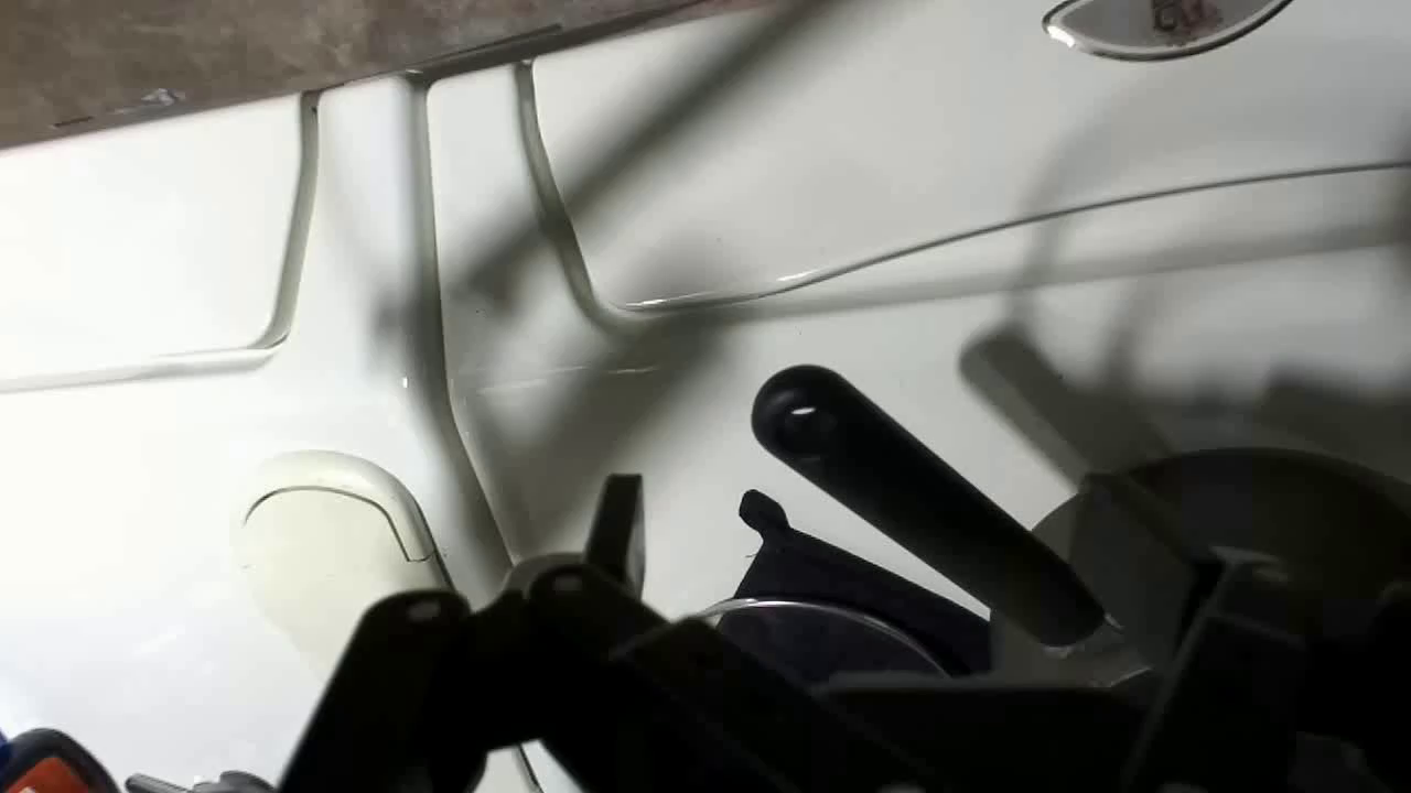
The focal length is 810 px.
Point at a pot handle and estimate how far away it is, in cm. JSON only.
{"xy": [914, 501], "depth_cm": 22.4}
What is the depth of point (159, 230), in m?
0.408
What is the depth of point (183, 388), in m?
0.438
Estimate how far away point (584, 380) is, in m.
0.385
